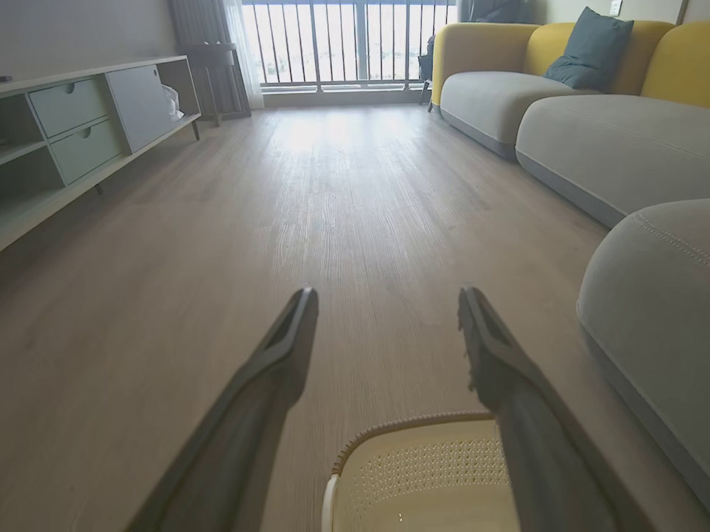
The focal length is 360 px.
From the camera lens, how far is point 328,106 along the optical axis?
317.2 centimetres

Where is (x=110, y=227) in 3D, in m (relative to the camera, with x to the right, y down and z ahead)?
(-0.870, -0.140, 1.379)

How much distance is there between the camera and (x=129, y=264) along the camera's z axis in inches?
45.33

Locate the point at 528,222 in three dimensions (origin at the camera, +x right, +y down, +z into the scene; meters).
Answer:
(0.609, -0.152, 1.212)

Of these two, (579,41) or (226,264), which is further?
(579,41)

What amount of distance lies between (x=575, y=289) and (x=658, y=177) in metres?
0.37

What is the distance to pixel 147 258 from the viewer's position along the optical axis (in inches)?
46.22

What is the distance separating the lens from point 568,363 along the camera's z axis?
70.3cm

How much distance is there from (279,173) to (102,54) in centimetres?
111.0

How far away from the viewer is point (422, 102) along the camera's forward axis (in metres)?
3.10

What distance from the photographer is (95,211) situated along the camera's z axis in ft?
4.97

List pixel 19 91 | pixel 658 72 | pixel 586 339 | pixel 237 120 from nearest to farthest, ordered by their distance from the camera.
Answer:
pixel 586 339 → pixel 19 91 → pixel 658 72 → pixel 237 120

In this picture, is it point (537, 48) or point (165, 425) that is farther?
point (537, 48)

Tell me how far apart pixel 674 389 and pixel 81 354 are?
1.11m

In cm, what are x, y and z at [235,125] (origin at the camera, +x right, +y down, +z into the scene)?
(-85.6, -101.2, 268.5)

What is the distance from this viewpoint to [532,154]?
1.42 metres

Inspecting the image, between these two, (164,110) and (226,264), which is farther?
(164,110)

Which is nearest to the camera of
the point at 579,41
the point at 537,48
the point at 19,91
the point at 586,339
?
the point at 586,339

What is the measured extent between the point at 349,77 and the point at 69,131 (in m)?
2.51

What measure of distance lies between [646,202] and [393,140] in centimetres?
150.9

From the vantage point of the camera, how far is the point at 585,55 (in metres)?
1.53

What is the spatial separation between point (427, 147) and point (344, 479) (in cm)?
189.0

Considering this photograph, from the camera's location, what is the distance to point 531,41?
2.16m
